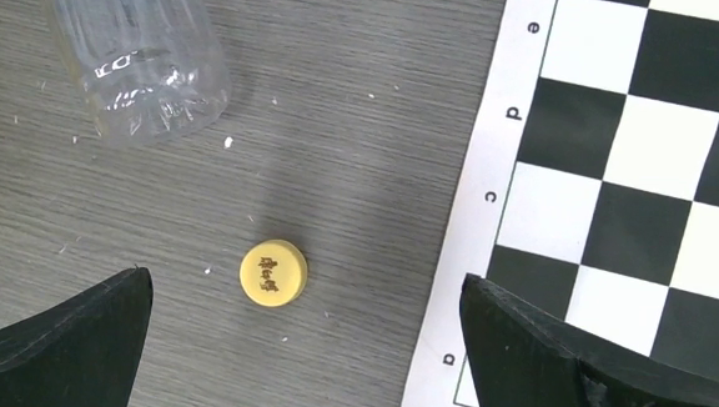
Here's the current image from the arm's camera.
[request] From the camera's point of view, is the spot at x=30, y=383 more than 20 centimetres away? (yes/no)
[reply] no
[request] Need to know if the spot at x=147, y=14 is further from the camera than the spot at x=687, y=140. (yes/no)
[reply] no
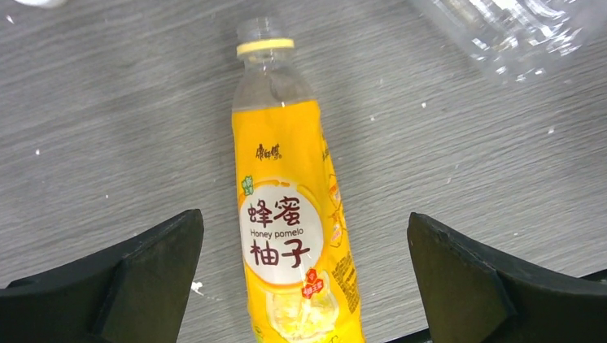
[request] From the camera's point of view, is the spot at x=508, y=150 more than 10 centimetres away? (yes/no)
[reply] yes
[request] Need to know if the spot at x=294, y=120 is further from the camera than the spot at x=55, y=247. (yes/no)
[reply] no
